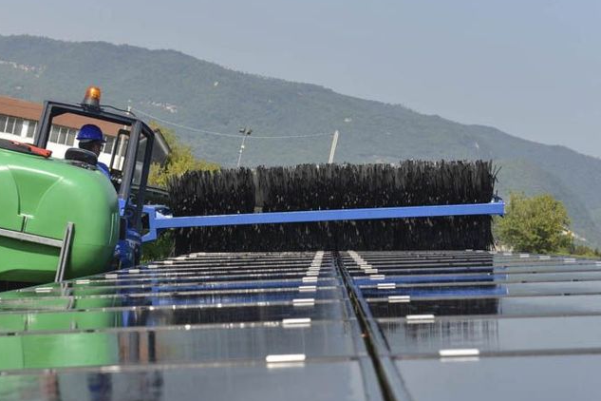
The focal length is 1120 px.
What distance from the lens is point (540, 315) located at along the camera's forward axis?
4444 mm

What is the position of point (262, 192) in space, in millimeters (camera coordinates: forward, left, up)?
(17683, 600, 127)

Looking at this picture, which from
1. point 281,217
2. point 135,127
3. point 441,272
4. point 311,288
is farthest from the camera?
point 281,217

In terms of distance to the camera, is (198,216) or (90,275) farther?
(198,216)

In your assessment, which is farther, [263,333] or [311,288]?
[311,288]

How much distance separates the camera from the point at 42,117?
12.0m

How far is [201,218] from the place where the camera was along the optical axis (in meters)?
16.0

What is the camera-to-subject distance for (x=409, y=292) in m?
5.87

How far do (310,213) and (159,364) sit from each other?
13160 millimetres

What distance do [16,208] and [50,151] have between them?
0.65 m

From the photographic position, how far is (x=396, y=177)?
58.7 feet

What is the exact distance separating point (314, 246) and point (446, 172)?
2.52m

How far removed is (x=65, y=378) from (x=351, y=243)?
14.0 meters

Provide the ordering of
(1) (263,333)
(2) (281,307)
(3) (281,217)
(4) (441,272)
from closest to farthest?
(1) (263,333) → (2) (281,307) → (4) (441,272) → (3) (281,217)

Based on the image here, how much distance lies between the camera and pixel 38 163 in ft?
30.9

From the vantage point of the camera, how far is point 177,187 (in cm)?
1767

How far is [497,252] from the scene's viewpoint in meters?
15.7

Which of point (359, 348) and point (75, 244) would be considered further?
point (75, 244)

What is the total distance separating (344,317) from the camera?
4361 mm

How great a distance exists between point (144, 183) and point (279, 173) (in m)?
5.35

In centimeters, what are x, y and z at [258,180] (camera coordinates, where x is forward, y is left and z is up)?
(1774, 66, 32)

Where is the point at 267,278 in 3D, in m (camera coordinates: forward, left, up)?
(8.07, 0.24, -0.56)

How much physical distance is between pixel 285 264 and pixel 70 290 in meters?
3.75
